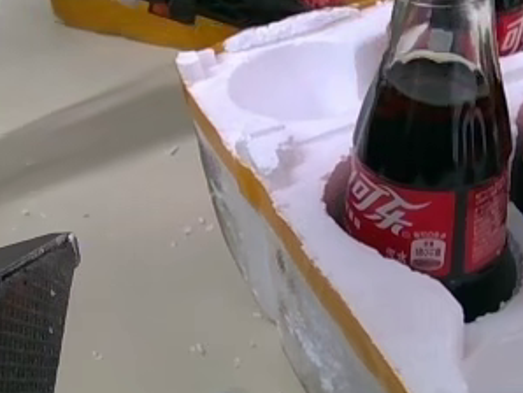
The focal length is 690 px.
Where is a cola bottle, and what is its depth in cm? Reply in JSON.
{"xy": [427, 179], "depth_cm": 19.8}
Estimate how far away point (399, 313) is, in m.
0.191
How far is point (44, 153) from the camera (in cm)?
45.9
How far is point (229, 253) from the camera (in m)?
0.362
